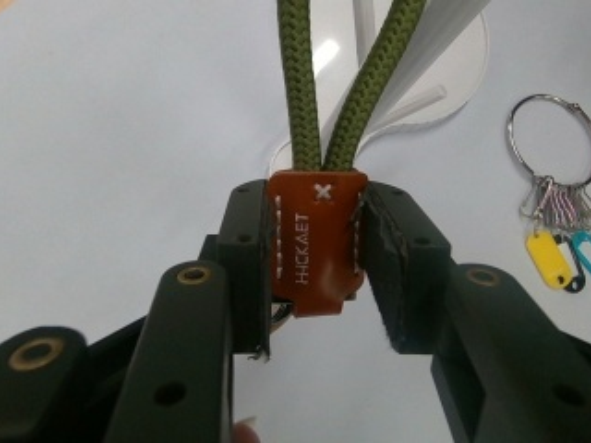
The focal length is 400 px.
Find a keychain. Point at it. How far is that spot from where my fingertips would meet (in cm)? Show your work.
Where the fingertips would meet: pixel (309, 204), depth ≈ 10.8 cm
Keychain: pixel (560, 207), depth ≈ 32.2 cm
Forward = object depth - fingertip depth = 32.2 - 10.8 = 21.4 cm
Right of the fingertips ≈ 21.2 cm
Down from the fingertips ≈ -0.7 cm
Total distance = √(forward² + right² + down²) = √(21.4² + 21.2² + (-0.7)²) = 30.1 cm
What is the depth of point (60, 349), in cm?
6.0
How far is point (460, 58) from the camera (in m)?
0.320
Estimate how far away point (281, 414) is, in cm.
26.1
